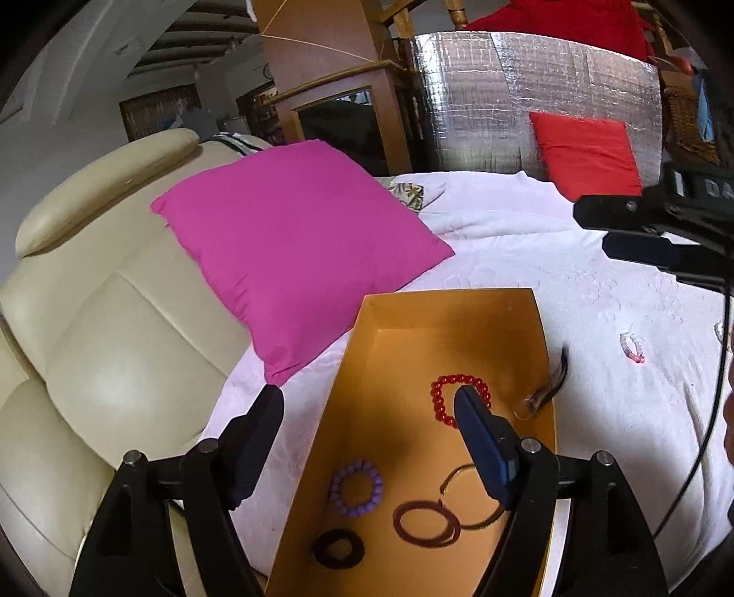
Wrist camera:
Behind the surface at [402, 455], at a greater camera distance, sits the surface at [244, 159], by 14.6 centimetres.
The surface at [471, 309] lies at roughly 30.8 centimetres from the camera.
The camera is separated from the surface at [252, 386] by 35.2 centimetres.
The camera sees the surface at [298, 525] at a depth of 18.1 centimetres.
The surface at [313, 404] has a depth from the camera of 32.2 centimetres.
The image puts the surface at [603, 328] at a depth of 27.5 centimetres.
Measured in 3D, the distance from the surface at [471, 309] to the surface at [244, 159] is 41.9 centimetres.
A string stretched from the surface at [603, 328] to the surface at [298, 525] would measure 41.3 centimetres.
